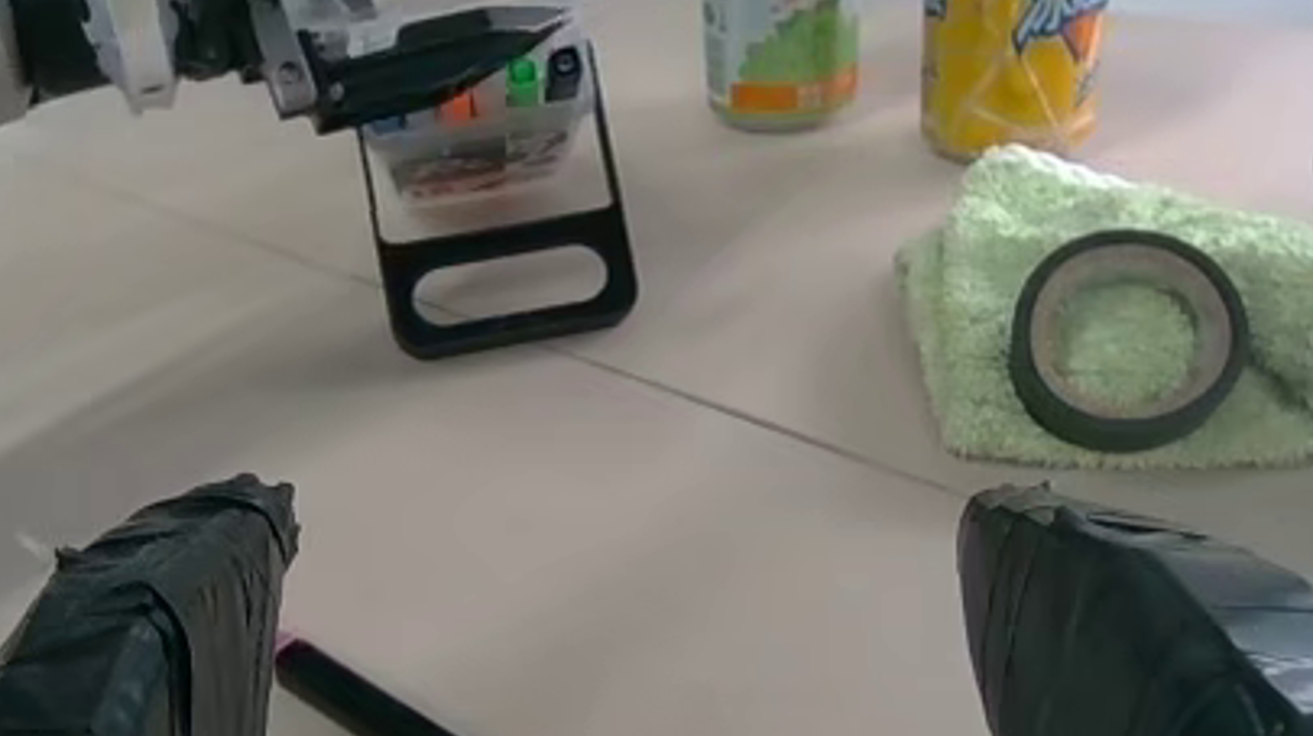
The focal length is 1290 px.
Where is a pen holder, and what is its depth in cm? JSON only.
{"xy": [487, 176], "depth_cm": 40.3}
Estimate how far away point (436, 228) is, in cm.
40.1
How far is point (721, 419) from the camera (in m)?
0.353
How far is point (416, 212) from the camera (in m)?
0.404
